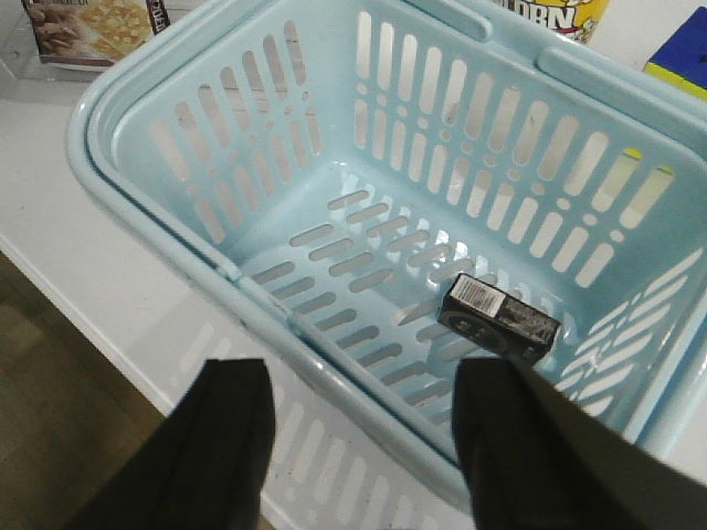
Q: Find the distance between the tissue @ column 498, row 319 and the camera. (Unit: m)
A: 0.354
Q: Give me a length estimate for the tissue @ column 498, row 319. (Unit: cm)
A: 7.3
